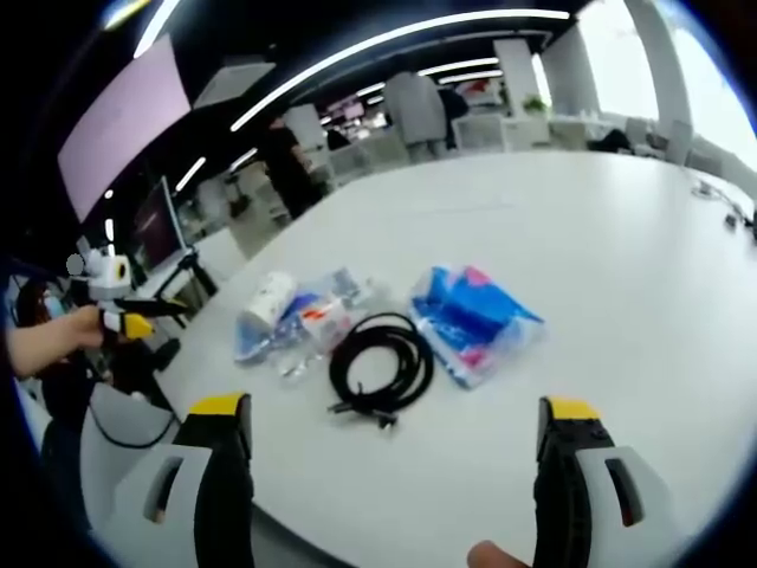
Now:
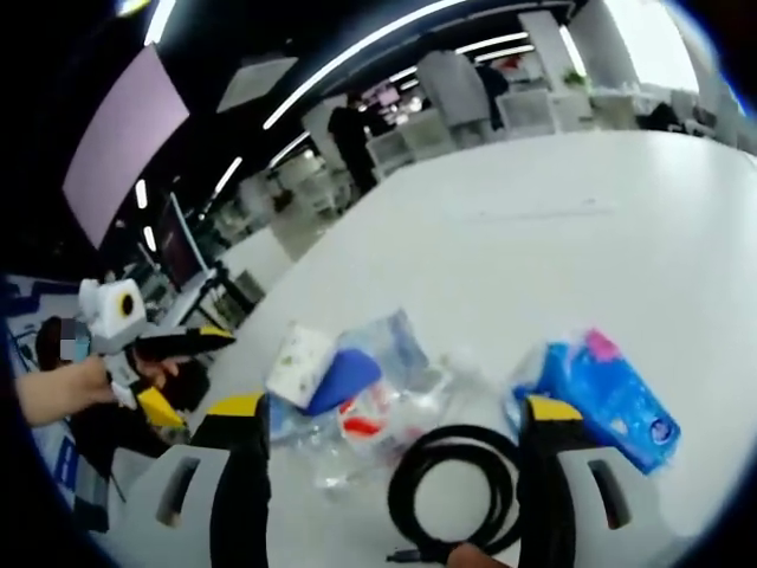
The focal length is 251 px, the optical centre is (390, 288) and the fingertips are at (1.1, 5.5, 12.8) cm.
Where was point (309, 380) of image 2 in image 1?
[277, 306]
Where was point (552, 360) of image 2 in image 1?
[436, 279]
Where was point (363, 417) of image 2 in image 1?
[315, 308]
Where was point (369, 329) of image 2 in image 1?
[320, 280]
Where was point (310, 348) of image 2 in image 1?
[279, 284]
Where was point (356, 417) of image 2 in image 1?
[311, 309]
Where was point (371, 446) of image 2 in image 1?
[319, 328]
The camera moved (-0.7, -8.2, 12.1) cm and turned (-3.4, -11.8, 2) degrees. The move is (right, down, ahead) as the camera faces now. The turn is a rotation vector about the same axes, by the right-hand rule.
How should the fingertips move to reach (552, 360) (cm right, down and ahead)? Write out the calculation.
In image 1: (436, 279)
Lens distortion: too large to triangulate
Depth by eye ≈ 14.5 cm
Right of the camera ≈ 11.4 cm
Down from the camera ≈ 5.1 cm
Offset = (right, down, depth) − fingertips = (11.4, 5.1, 14.5) − (1.1, 5.5, 12.8) = (10.3, -0.4, 1.7) cm
Between the fingers? no
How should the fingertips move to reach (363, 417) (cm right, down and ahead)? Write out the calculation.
In image 1: (315, 308)
Lens distortion: too large to triangulate
Depth by eye ≈ 16.0 cm
Right of the camera ≈ -1.9 cm
Down from the camera ≈ 9.1 cm
Offset = (right, down, depth) − fingertips = (-1.9, 9.1, 16.0) − (1.1, 5.5, 12.8) = (-3.0, 3.6, 3.2) cm
Between the fingers? no
